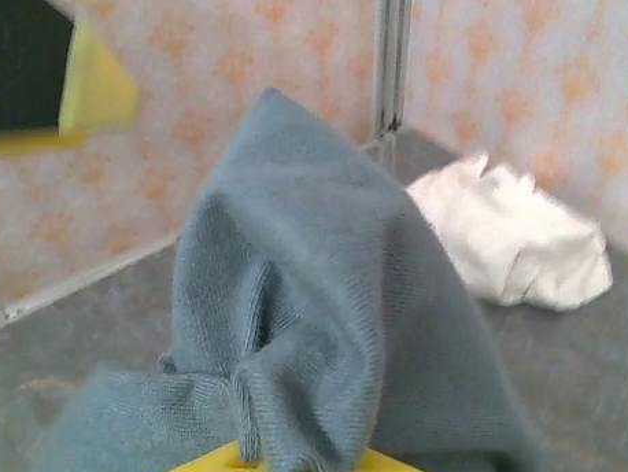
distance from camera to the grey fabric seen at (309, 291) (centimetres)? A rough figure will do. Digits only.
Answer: 8
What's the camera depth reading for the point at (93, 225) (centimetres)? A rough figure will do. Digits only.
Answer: 71
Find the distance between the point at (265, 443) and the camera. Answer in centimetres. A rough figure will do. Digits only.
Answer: 7
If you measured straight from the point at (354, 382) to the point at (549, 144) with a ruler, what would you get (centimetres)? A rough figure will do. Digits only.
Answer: 69
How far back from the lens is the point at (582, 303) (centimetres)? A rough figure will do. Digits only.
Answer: 58
